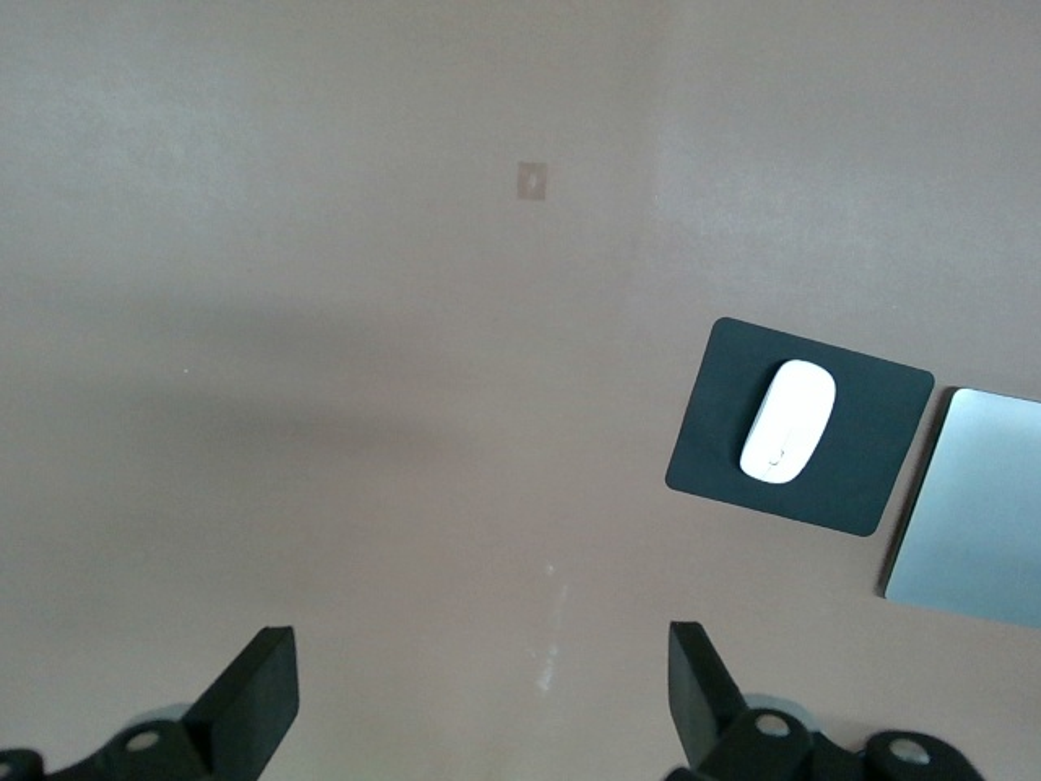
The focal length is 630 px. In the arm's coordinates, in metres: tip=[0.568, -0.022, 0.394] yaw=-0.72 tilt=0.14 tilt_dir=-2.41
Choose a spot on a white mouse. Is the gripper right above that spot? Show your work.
White mouse: pixel (797, 405)
Going straight down, the gripper lands at: (521, 365)
Offset right in the picture ≈ 0.237 m
Offset up in the picture ≈ -0.035 m
Picture right, in the arm's axes = (cos(yaw), sin(yaw)) = (cos(-0.72), sin(-0.72)) = (0.752, -0.659)
Picture up, in the arm's axes = (-sin(yaw), cos(yaw)) = (0.659, 0.752)
Move = offset right × picture right + offset up × picture up = 0.237 × (0.752, -0.659) + (-0.035) × (0.659, 0.752) = (0.155, -0.183) m
New position = tip + move = (0.568, -0.022) + (0.155, -0.183) = (0.723, -0.205) m
Length of the move = √(0.155² + (-0.183)²) = 0.240 m
Lined up (within 0.02 m)? 0.240 ≥ 0.02, so no
